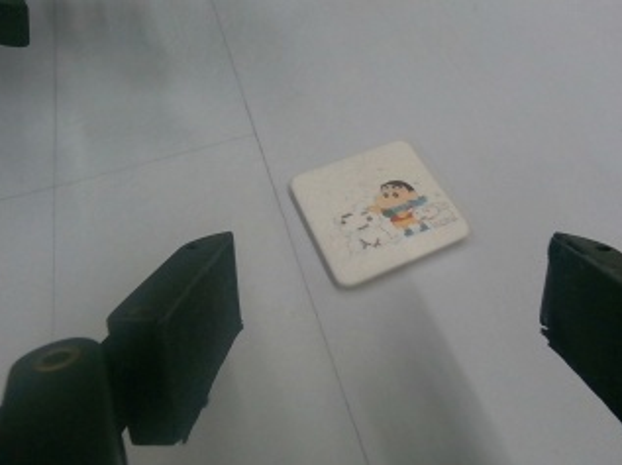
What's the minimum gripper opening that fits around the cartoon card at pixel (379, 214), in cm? 5.6 cm.
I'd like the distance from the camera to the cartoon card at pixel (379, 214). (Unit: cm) 17.0 cm.
